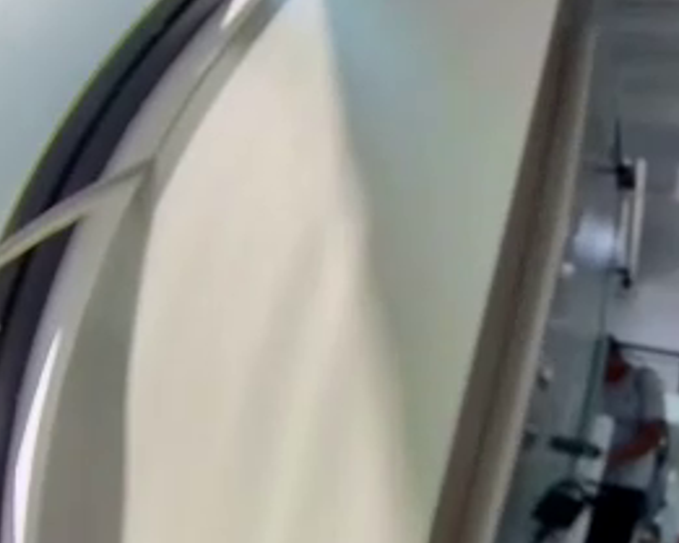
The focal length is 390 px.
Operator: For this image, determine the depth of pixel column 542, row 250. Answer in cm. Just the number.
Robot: 15.5
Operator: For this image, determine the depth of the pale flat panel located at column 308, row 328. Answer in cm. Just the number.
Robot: 18.9
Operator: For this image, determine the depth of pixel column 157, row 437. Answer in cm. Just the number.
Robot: 23.2
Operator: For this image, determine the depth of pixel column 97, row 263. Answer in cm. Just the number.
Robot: 44.5
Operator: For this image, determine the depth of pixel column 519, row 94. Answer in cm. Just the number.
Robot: 19.1
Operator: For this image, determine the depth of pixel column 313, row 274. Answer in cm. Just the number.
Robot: 20.5
